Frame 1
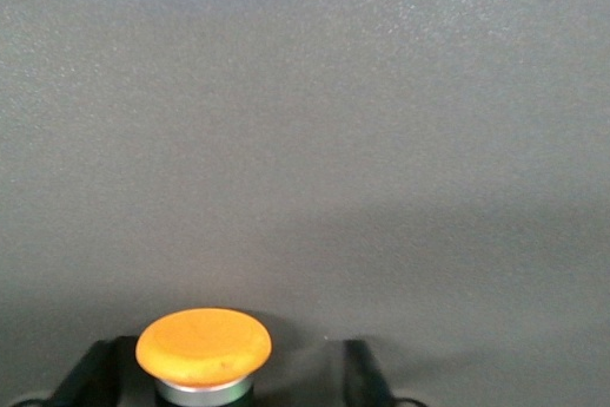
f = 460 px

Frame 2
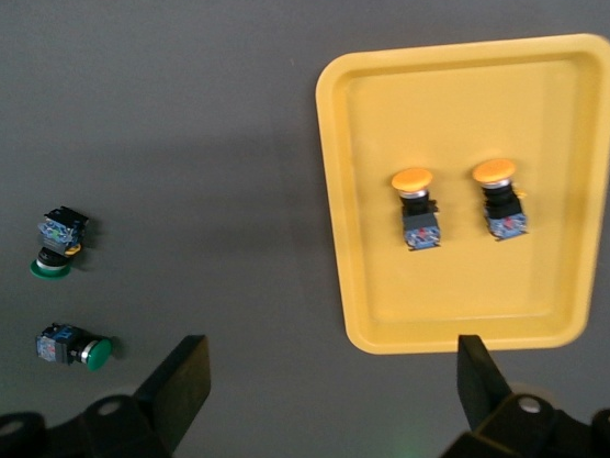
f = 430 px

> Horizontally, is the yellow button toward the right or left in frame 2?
Right.
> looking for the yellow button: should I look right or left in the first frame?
Left.
